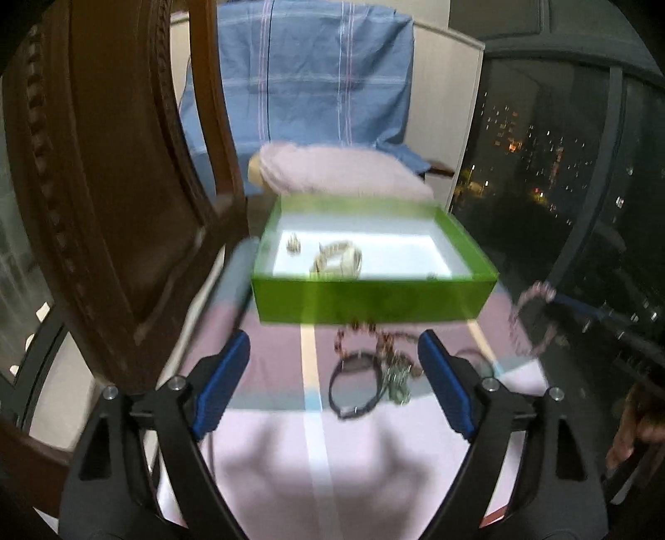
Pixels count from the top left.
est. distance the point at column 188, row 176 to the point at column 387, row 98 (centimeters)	96.0
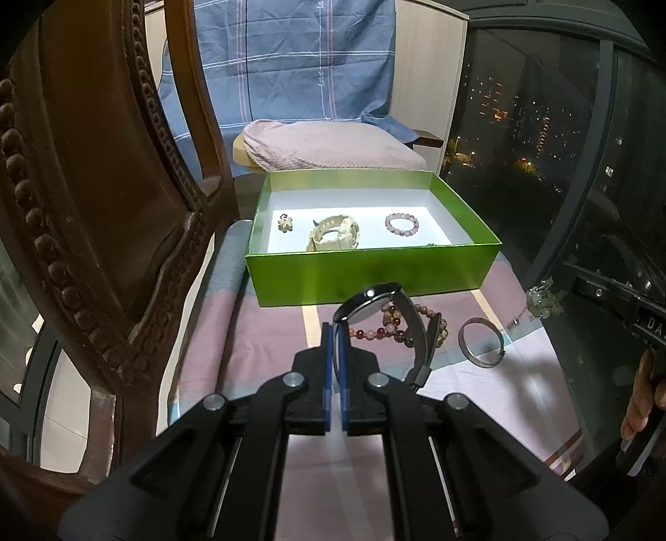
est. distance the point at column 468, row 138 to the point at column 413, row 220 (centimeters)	94.6
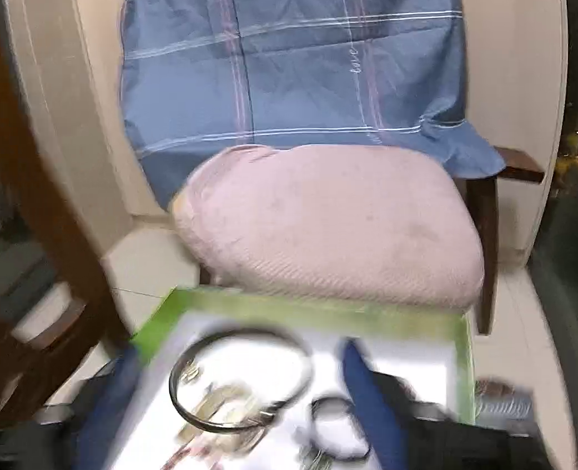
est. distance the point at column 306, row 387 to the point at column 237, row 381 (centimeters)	6.5
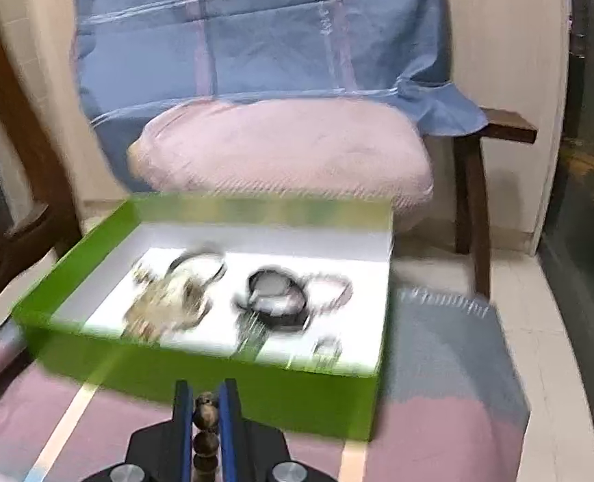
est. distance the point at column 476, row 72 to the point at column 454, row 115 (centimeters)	25.8
